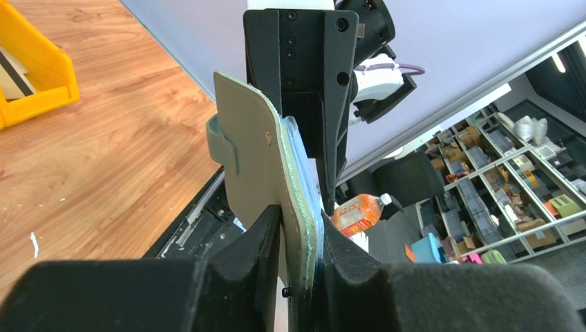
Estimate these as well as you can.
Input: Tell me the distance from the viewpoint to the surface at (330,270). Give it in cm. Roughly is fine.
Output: It's about 7 cm away.
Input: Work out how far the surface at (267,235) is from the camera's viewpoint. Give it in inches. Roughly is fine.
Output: Somewhere near 4 in.
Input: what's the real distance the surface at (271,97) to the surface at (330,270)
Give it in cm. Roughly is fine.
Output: Best guess: 13 cm.
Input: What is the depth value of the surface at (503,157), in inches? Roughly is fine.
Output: It's 183 in away.
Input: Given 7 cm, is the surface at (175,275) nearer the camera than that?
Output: yep
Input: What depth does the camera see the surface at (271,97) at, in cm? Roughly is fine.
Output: Roughly 18 cm from the viewpoint.
